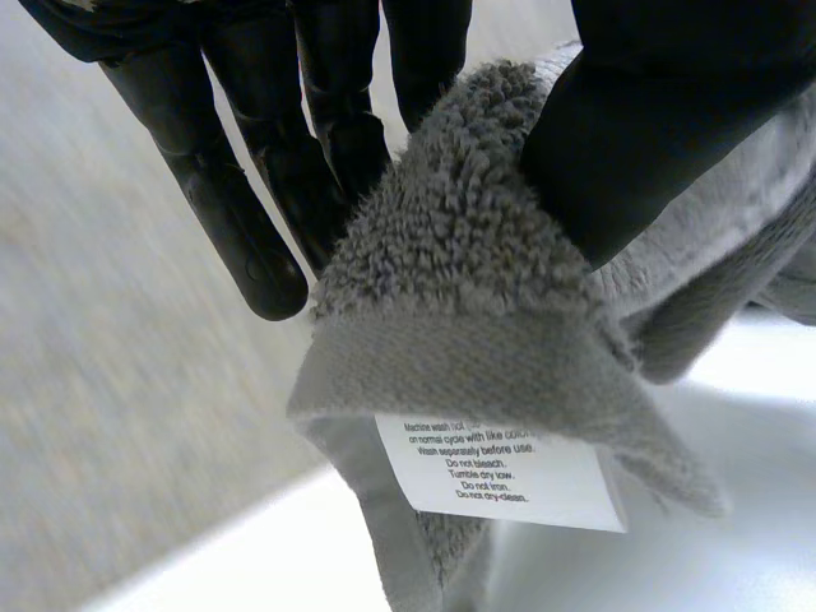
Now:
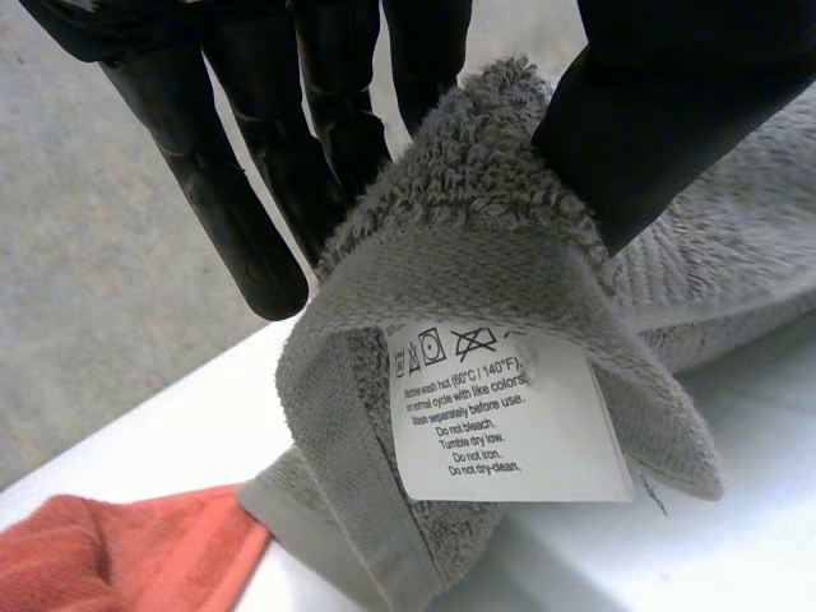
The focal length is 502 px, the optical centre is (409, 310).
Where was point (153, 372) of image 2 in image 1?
[106, 573]
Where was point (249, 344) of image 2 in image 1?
[217, 545]
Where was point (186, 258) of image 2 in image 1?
[165, 446]
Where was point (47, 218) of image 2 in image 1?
[26, 404]
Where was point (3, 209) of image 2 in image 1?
out of view
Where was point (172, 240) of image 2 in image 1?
[153, 427]
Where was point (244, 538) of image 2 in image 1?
out of view
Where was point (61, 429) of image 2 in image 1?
out of view
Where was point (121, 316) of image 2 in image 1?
[83, 509]
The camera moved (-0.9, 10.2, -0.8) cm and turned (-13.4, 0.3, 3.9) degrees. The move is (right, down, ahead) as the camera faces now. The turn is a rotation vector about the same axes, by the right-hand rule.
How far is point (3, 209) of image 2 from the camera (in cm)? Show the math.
Match in image 1: out of view, so can't triangulate
Depth ~ 51.8 cm
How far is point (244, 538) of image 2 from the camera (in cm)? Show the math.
Match in image 1: out of view, so can't triangulate
Depth ~ 27.3 cm
